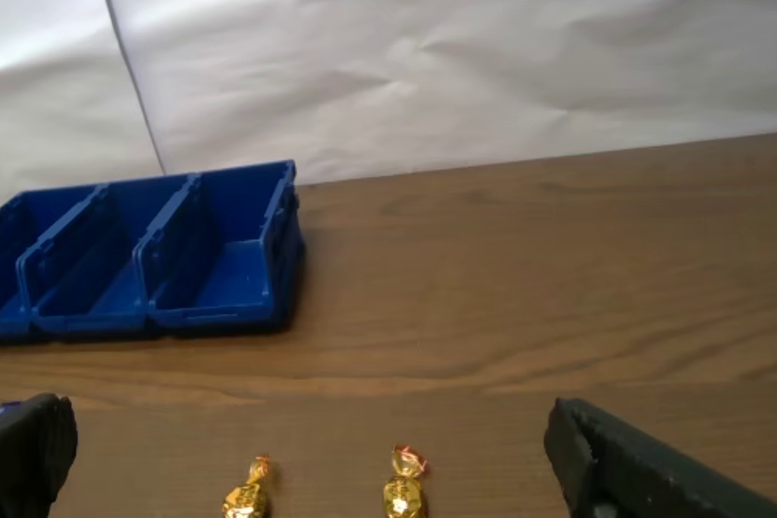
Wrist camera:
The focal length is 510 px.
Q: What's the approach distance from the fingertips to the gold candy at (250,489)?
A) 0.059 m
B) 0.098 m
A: B) 0.098 m
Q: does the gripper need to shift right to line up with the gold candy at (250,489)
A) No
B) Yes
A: A) No
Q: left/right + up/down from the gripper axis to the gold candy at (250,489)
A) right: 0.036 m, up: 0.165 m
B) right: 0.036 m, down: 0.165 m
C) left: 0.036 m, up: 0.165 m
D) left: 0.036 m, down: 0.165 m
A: D) left: 0.036 m, down: 0.165 m
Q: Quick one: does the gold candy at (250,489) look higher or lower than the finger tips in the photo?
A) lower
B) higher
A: A) lower
